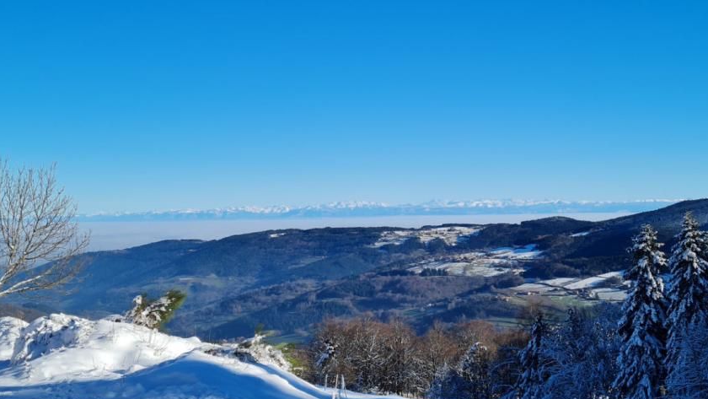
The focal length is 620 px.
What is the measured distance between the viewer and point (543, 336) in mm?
36231

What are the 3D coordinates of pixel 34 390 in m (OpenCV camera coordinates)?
(-6.29, 3.77, 13.10)

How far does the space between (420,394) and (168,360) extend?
33472mm

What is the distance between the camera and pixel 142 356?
15.3 m

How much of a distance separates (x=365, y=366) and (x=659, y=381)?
22247 mm

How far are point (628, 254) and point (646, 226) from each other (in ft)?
6.77

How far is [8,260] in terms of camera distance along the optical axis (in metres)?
22.7

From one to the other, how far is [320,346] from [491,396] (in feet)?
43.5

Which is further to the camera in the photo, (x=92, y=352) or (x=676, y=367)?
(x=676, y=367)

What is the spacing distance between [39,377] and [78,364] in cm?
83

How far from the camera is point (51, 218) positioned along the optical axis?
23176mm

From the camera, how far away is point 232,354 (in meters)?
18.0

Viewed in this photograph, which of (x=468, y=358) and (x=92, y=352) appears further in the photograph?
(x=468, y=358)

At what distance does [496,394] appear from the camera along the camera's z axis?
147ft

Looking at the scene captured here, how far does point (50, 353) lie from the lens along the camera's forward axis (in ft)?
49.8

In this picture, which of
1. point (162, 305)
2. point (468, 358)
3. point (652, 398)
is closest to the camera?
point (162, 305)

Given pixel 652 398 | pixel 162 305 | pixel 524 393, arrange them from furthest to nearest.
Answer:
pixel 524 393
pixel 652 398
pixel 162 305

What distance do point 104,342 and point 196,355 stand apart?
8.76ft

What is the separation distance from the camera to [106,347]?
605 inches

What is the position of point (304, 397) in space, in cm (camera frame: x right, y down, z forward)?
(-94, 393, 1262)

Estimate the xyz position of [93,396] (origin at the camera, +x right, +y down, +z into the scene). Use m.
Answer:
(-5.00, 3.79, 12.67)

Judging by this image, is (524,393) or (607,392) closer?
(607,392)

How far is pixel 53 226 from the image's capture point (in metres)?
23.2
